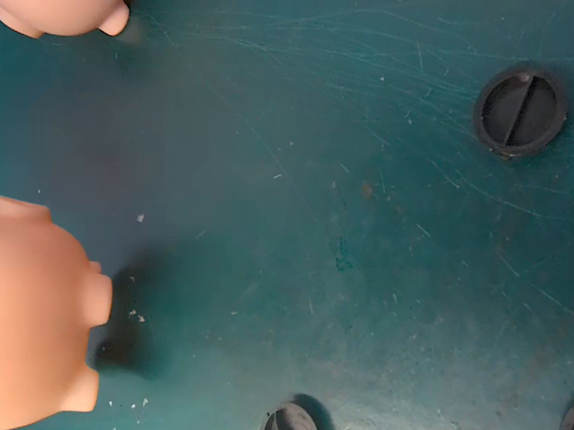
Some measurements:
From where this photo was taken, how far away is point 429,155, in centimeters? Digits only.
22.1
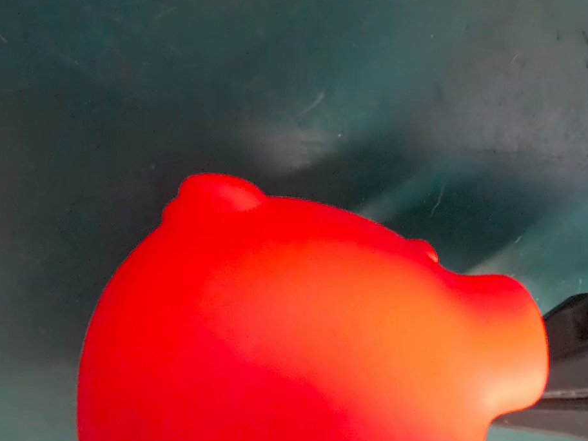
From where this photo was taken, how far away is point 478,167, in centimeters? Digits only.
18.9
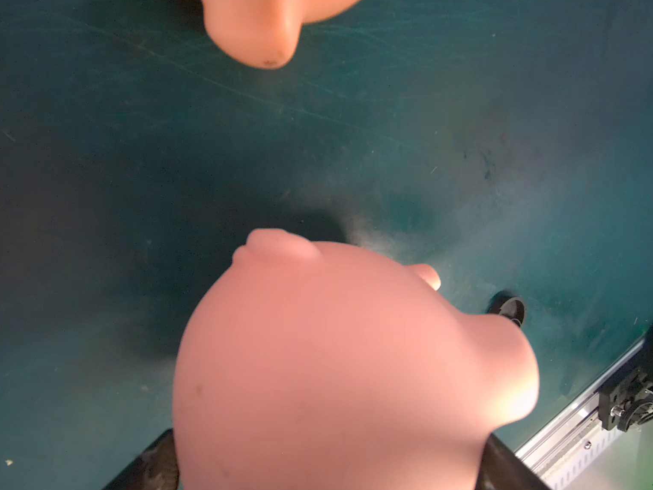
From where this photo was taken, how far away is point 233,125, in centimeters? Digits only.
12.1
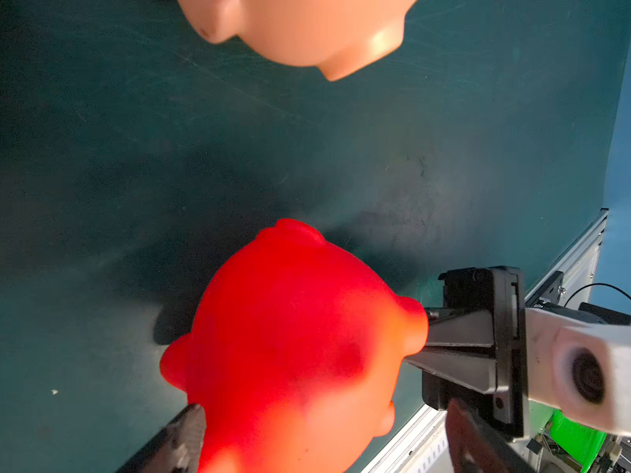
From where this photo was taken, how far away is point 543,189, in centimeters? Digits only.
36.4
